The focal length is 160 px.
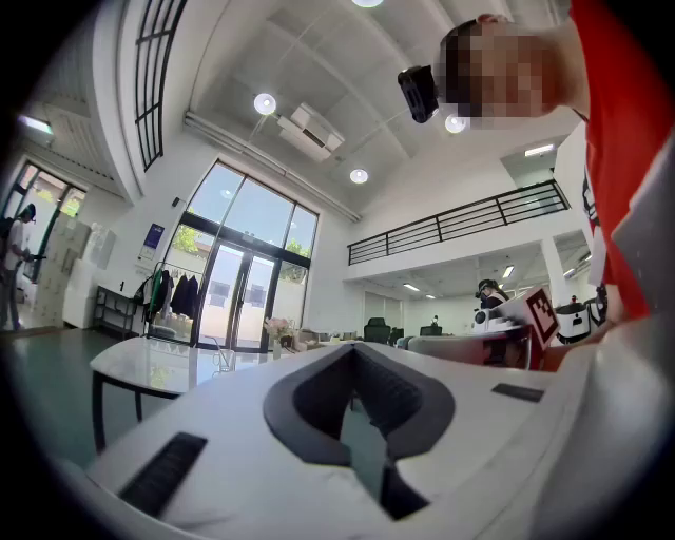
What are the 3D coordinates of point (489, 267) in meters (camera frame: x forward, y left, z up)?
(3.075, -3.647, 0.006)

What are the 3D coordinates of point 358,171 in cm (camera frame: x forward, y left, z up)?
(423.1, -48.5, 282.4)

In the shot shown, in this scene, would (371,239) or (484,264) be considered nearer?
(484,264)

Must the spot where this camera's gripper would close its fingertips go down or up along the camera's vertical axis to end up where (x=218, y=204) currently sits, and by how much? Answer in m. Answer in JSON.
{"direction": "up", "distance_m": 1.493}

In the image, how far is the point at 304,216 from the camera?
4.509m

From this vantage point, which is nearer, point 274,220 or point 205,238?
point 205,238

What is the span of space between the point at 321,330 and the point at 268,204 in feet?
11.836

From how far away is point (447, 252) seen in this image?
316.9 centimetres

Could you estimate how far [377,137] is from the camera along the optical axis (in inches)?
136.43

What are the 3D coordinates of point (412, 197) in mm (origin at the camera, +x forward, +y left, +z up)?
(3957, -1961, 1925)

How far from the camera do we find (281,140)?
335.9cm

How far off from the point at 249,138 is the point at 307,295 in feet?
13.899

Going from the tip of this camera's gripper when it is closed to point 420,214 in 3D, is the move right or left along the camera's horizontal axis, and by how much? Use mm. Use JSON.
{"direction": "right", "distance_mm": 2015}

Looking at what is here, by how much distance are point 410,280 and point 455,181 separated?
113.76 inches

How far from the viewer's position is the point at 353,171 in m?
4.245

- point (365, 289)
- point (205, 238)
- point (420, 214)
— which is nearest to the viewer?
point (205, 238)

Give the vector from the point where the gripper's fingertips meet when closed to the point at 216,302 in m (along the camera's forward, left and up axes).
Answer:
(2.602, 2.541, -0.651)

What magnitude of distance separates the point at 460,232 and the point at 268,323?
397.7 centimetres

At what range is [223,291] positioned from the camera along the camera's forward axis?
2.841m

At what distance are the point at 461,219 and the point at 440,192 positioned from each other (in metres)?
0.944

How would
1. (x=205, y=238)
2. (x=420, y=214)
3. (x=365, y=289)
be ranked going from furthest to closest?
(x=365, y=289)
(x=420, y=214)
(x=205, y=238)

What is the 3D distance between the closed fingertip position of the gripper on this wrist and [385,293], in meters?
5.668

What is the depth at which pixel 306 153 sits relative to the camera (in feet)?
12.103

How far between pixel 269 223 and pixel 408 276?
3.957 m

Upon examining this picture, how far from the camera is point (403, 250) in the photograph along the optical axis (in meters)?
3.900

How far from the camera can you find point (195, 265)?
2.478 meters
